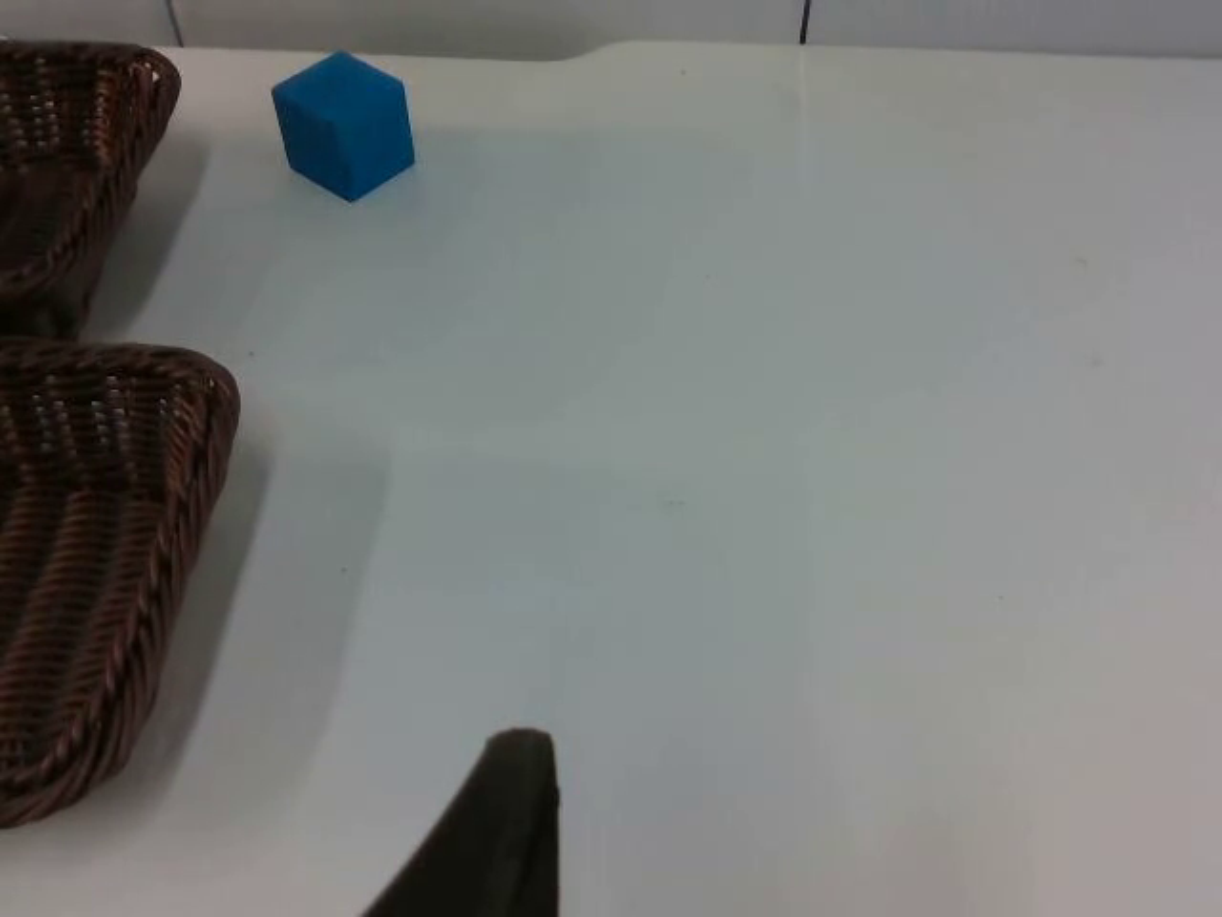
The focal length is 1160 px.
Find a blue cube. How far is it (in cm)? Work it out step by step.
Position in the image: (346, 127)
Endpoints: (287, 158), (406, 93)
Span in the image = sqrt((406 - 287)**2 + (158 - 93)**2) = 136 px
Actual span ~ 7.5 cm
Distance = focal length * actual span / span in the image = 1160 * 7.5 / 136 = 64.0 cm
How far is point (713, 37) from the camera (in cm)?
73.2
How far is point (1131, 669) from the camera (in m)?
0.44
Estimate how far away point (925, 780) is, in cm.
41.3
